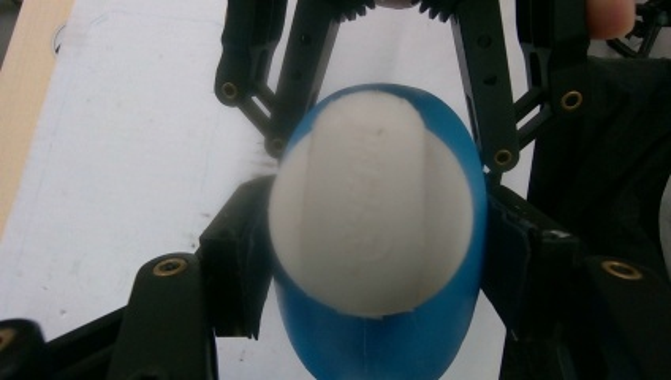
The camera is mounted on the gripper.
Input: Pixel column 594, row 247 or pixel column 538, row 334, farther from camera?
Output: pixel column 594, row 247
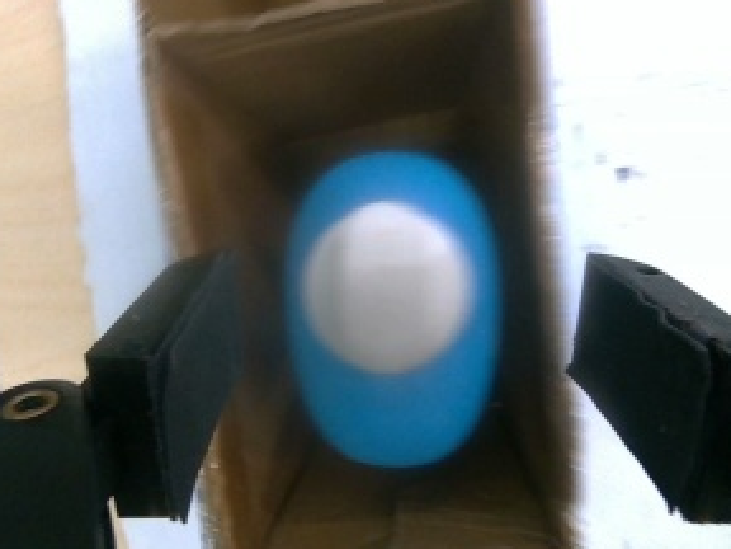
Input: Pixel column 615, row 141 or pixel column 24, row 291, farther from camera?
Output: pixel column 24, row 291
